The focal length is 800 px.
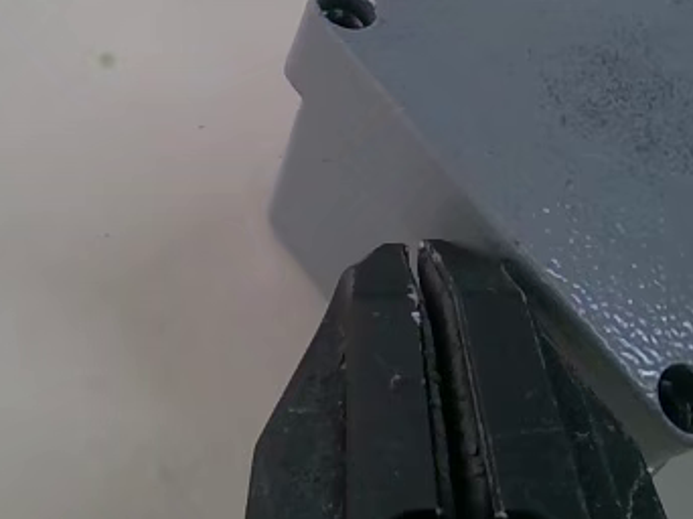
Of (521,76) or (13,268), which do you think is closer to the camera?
(521,76)

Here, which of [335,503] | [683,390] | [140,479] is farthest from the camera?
[140,479]

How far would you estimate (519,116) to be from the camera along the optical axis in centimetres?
10.0

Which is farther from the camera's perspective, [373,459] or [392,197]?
[392,197]

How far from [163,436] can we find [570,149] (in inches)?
2.94

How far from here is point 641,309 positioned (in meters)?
0.092

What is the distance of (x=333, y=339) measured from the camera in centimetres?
7.9

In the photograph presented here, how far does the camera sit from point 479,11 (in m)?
0.106

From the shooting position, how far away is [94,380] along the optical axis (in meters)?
0.127

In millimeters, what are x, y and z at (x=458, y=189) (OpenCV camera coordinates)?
(13, -8, 94)

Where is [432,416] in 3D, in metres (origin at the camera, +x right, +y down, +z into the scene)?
(0.007, 0.013, 0.068)

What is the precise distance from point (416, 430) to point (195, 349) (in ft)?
0.248

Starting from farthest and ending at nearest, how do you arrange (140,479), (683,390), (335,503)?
(140,479), (683,390), (335,503)

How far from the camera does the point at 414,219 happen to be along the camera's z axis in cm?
10.3

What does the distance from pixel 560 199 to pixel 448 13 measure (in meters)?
0.029

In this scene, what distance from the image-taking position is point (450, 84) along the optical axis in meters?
0.099

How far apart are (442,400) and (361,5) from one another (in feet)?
0.181

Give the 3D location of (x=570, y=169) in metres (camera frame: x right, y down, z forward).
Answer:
(0.027, -0.011, 0.098)

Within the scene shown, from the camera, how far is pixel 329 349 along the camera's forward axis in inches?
3.03

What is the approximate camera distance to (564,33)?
108 millimetres

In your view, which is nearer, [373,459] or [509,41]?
[373,459]

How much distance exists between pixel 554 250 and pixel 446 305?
0.056 feet
